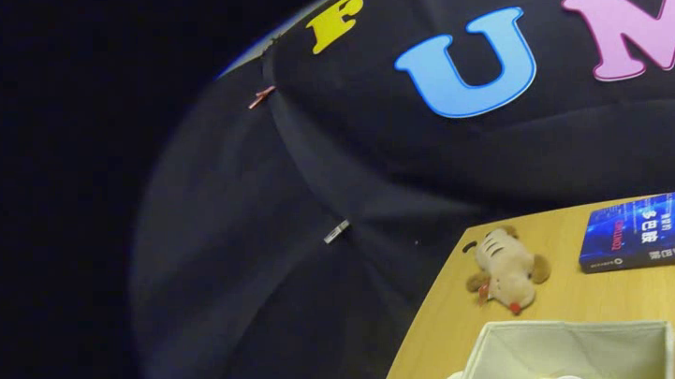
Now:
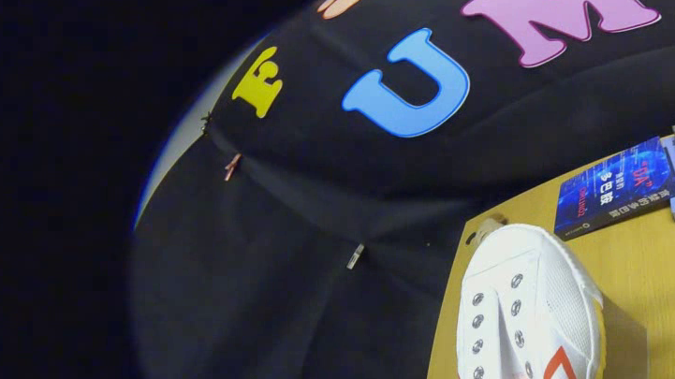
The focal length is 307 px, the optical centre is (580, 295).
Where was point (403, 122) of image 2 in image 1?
[448, 98]
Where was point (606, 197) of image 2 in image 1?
[648, 236]
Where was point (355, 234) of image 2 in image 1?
[343, 207]
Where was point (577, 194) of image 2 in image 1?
[611, 226]
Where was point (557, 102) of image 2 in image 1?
[615, 125]
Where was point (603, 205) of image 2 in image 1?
[644, 243]
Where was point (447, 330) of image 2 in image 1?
[421, 341]
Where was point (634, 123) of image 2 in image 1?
[673, 167]
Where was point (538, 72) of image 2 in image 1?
[606, 88]
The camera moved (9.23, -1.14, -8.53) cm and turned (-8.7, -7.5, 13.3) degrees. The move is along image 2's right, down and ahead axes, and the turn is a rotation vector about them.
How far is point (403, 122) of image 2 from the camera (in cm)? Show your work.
Same point in image 1: (448, 98)
Lens distortion: too large to triangulate
Depth ≈ 58.4 cm
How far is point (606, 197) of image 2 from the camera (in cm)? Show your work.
Same point in image 1: (648, 236)
Lens distortion: too large to triangulate
Depth ≈ 55.2 cm
